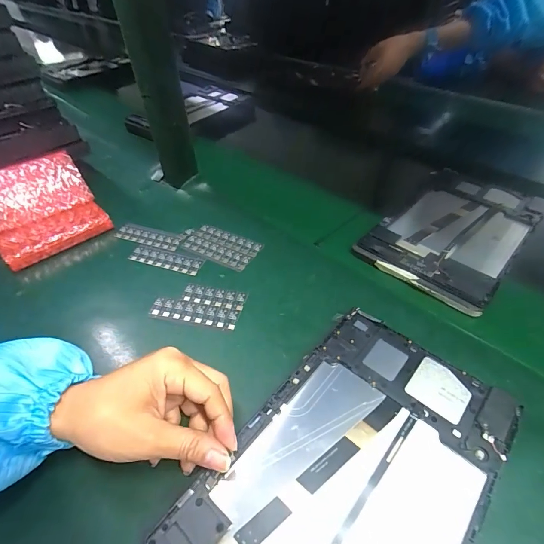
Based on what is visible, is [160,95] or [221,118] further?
[221,118]

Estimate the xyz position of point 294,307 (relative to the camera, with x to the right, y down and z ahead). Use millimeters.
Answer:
(23, 37, 352)

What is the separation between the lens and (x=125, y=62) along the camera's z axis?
1012 mm

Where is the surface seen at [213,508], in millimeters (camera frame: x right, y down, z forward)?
(-38, 153, 216)

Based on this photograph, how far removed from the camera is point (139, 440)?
208 millimetres

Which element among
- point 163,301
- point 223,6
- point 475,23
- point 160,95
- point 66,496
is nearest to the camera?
point 66,496

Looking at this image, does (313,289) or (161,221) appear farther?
(161,221)

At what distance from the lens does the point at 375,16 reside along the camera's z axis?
3.515 feet

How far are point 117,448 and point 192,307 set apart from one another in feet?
0.543

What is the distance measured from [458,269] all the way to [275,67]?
0.907 meters

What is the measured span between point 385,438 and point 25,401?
24.2 centimetres

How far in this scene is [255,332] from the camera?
12.97 inches

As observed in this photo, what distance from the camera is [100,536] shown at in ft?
0.727

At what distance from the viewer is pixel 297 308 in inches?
13.80

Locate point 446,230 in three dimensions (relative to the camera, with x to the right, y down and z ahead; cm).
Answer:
(21.6, -5.1, 41.5)

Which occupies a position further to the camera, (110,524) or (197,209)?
(197,209)

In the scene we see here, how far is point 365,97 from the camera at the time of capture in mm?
860

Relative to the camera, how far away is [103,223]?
444 mm

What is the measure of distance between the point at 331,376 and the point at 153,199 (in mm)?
376

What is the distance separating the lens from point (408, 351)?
29.1cm

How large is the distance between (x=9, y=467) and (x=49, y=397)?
0.052 m

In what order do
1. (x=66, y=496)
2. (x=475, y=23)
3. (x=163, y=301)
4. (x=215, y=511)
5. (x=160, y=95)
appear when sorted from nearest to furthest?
1. (x=215, y=511)
2. (x=66, y=496)
3. (x=163, y=301)
4. (x=160, y=95)
5. (x=475, y=23)

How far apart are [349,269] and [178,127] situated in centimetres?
29.6
